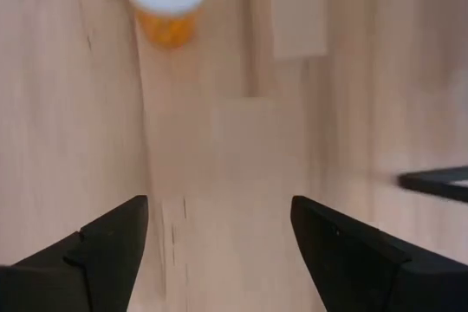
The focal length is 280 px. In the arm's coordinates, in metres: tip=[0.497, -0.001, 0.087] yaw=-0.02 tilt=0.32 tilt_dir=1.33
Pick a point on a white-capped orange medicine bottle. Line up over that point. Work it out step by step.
White-capped orange medicine bottle: at (166, 16)
Where the gripper would land: (202, 177)
Offset right in the image ≈ -0.023 m
Offset up in the image ≈ 0.086 m
Image right, in the arm's axes = (cos(yaw), sin(yaw)) = (cos(-0.02), sin(-0.02)) = (1.000, -0.020)
Image up, in the arm's axes = (-sin(yaw), cos(yaw)) = (0.020, 1.000)
Move = offset right × image right + offset up × image up = -0.023 × (1.000, -0.020) + 0.086 × (0.020, 1.000) = (-0.021, 0.086) m
New position = tip + move = (0.497, -0.001) + (-0.021, 0.086) = (0.476, 0.085) m
Distance to move = √((-0.021)² + 0.086²) = 0.089 m
Lined up to begin with (within 0.02 m)? 0.089 ≥ 0.02, so no
